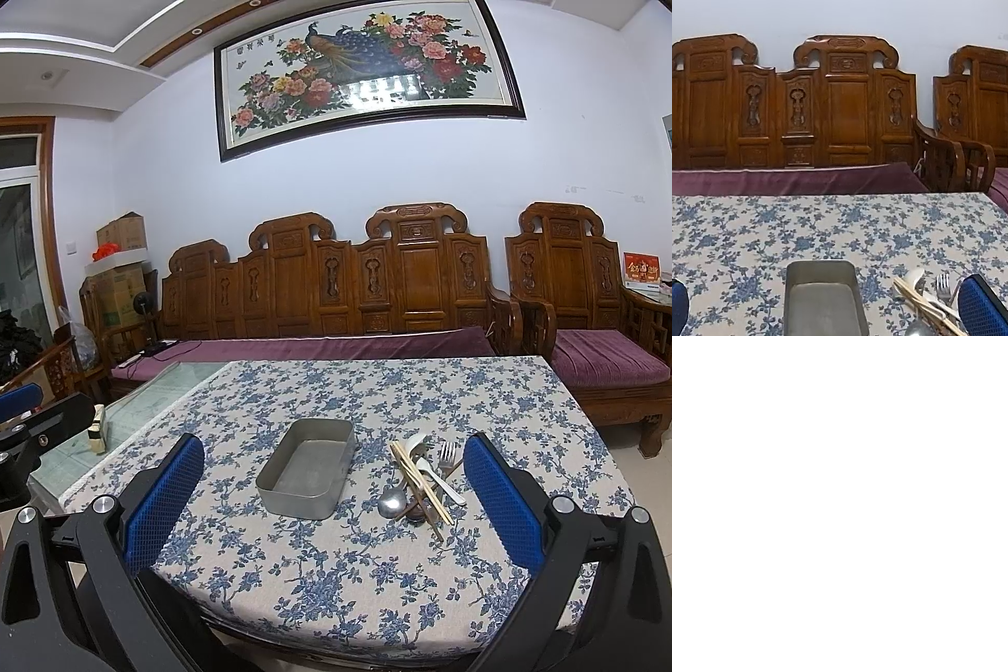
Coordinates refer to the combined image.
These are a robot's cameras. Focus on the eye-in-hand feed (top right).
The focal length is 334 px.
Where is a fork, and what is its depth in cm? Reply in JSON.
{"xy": [943, 287], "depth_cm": 60.0}
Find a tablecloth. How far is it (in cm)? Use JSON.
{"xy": [727, 251], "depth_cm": 72.0}
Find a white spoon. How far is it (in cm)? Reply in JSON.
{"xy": [915, 281], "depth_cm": 58.0}
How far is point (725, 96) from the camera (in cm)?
159.1
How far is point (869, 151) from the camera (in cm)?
163.8
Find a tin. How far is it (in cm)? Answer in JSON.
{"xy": [825, 313], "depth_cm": 54.2}
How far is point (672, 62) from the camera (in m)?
1.552
